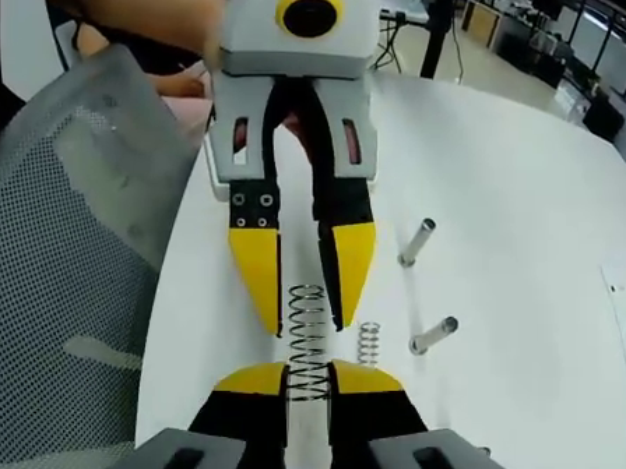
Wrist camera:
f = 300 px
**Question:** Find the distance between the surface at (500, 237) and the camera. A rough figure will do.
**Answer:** 29 cm

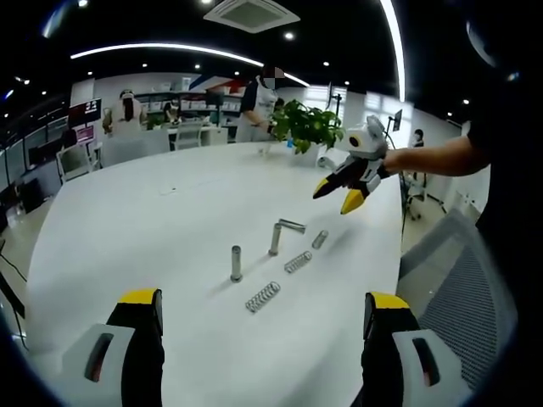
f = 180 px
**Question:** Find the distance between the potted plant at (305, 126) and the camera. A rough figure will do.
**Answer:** 78 cm

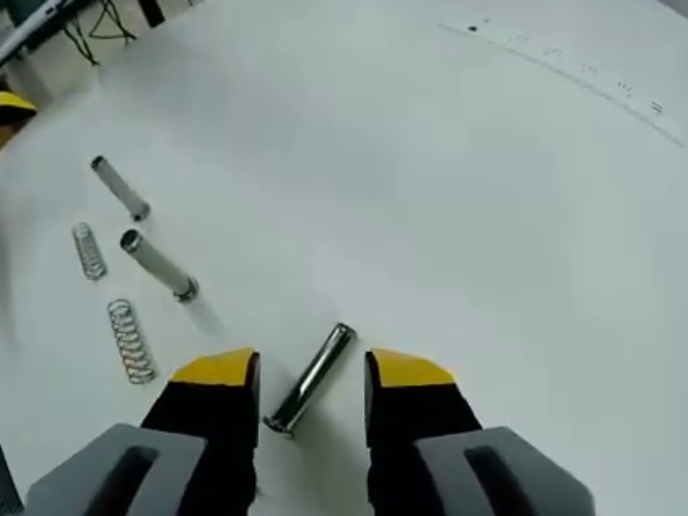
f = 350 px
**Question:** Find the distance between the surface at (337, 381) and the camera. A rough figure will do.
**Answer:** 15 cm

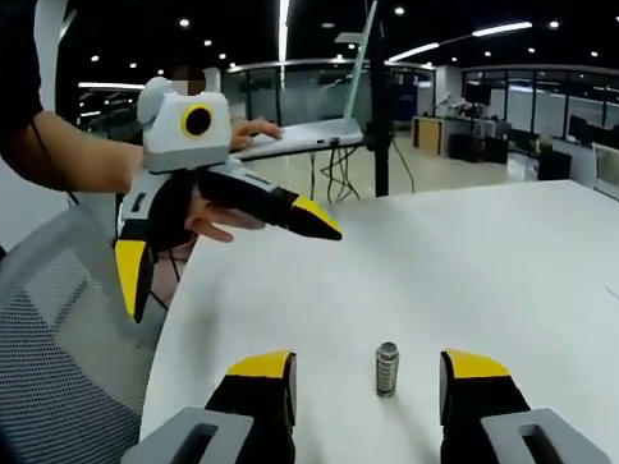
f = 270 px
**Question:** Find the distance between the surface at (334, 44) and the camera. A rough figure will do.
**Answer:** 484 cm

